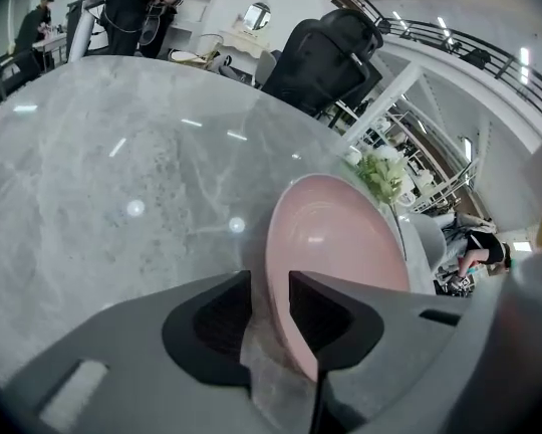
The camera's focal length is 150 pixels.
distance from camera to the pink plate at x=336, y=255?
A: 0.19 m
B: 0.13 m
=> A
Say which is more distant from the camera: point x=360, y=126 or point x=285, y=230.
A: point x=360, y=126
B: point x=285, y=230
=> A
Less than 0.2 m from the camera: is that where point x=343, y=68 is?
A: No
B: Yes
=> A
